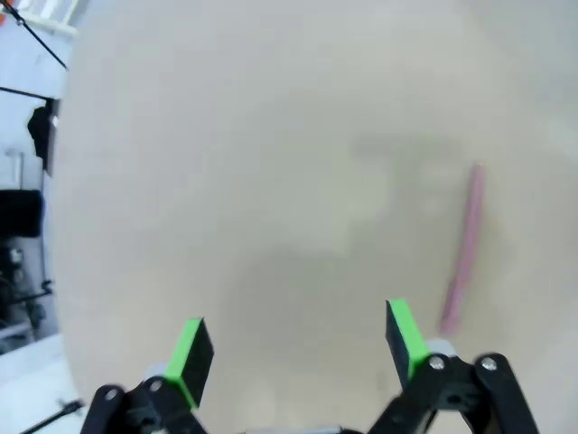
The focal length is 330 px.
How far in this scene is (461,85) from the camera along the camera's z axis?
228 millimetres

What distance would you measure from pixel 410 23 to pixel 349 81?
0.08 metres

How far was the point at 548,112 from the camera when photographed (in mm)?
205

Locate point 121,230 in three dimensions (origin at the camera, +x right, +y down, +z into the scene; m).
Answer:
(-0.189, 0.007, 0.332)

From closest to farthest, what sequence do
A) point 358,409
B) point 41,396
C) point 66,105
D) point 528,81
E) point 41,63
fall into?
point 528,81 < point 358,409 < point 66,105 < point 41,396 < point 41,63

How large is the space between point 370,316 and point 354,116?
16.6 centimetres

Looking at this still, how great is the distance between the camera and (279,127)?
274 mm

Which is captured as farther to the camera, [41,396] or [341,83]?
[41,396]

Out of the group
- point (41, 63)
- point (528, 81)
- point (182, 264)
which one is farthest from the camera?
point (41, 63)

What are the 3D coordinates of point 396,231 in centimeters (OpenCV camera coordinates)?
(8.4, 0.6, 25.2)

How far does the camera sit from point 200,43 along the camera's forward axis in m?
0.29

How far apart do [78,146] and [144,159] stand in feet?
0.41

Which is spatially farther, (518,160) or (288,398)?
(288,398)

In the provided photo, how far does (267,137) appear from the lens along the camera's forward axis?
0.28 m

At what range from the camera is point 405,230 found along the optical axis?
0.25 metres

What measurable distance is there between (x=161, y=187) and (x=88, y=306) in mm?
201

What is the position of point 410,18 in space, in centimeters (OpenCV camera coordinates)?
(10.4, -18.0, 23.4)

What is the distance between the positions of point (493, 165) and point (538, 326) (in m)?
0.15

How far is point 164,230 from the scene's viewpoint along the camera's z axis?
314mm

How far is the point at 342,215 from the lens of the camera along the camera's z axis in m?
0.26

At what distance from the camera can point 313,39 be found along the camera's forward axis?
260mm

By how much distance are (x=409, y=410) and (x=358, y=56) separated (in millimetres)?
262
